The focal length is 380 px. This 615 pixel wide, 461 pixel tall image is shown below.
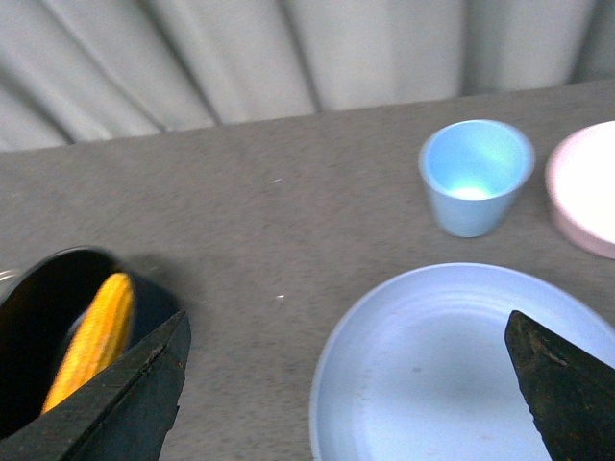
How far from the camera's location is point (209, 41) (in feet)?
1.290

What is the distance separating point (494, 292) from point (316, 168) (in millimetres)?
231

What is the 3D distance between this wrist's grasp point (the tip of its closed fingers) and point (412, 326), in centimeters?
23.3

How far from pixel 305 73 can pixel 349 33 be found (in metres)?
0.082

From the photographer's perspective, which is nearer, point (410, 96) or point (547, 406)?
point (547, 406)

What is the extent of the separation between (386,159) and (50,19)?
1.264 ft

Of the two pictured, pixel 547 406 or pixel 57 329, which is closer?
pixel 547 406

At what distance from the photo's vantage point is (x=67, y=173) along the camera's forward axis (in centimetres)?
58.0

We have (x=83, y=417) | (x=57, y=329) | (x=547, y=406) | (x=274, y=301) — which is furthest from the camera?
(x=57, y=329)

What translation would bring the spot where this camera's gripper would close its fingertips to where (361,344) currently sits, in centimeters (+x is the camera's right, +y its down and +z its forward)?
(3.6, 6.6, 21.1)

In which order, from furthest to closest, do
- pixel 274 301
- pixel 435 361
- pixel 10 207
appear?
pixel 10 207
pixel 274 301
pixel 435 361

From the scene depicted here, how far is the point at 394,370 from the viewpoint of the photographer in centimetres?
30.4

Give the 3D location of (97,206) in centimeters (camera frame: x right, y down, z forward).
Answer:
(-29.0, -4.0, 52.4)

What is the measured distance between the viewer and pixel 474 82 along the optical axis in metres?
0.434

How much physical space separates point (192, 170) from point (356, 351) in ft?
1.064

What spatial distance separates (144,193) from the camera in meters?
0.507

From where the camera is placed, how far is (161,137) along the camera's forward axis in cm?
55.4

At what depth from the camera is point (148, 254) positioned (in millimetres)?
453

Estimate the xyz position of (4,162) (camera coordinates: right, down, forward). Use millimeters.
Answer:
(-521, -124, 650)

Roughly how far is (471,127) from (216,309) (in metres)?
0.288

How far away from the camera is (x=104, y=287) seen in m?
0.353

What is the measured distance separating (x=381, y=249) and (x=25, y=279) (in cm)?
33.9

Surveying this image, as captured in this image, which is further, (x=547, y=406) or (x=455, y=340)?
(x=455, y=340)

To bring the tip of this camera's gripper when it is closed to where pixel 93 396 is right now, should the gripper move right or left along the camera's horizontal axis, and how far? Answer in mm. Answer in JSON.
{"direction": "left", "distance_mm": 46}

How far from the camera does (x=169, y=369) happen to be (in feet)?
0.281

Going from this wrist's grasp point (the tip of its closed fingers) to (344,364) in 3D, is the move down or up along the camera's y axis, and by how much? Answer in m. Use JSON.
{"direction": "down", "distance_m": 0.080}

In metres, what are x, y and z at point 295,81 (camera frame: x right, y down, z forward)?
(-0.015, -0.179, 0.444)
